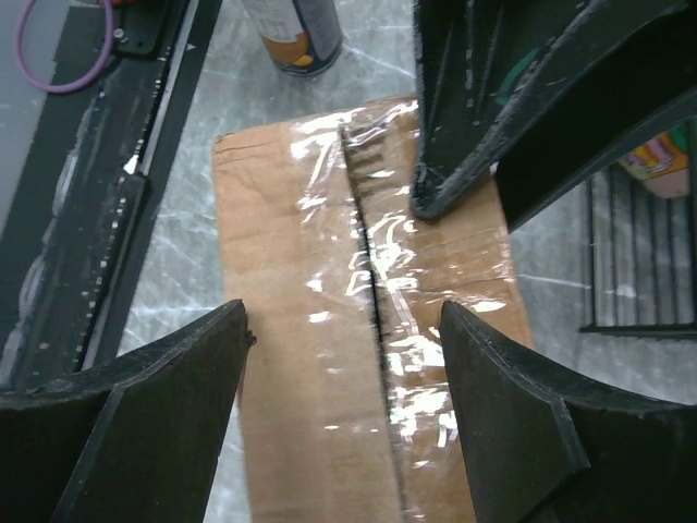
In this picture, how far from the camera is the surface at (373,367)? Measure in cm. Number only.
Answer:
14
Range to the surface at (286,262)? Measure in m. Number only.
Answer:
0.15
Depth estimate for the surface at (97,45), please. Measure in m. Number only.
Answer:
0.44
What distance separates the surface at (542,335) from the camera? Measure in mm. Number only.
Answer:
345
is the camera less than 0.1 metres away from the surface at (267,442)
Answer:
no
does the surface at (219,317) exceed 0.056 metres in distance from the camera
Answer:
yes
